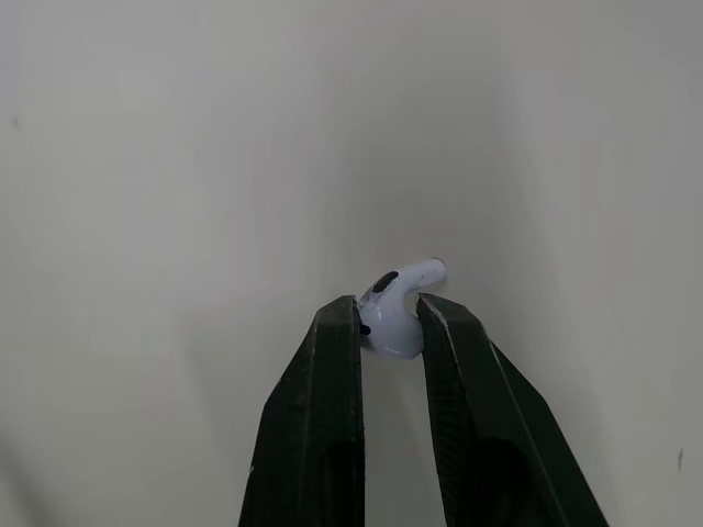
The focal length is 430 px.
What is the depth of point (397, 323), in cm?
9.0
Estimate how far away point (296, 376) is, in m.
0.071
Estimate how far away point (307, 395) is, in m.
0.066
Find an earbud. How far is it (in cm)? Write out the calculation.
Pixel: (391, 334)
Edge pixels: (381, 353), (409, 266)
Size in pixels = √((409 − 381)² + (353 − 266)²) = 91 px
Physical size ≈ 2.1 cm
Depth = focal length × physical size ÷ size in pixels = 430 × 2.1 ÷ 91 = 9.9 cm
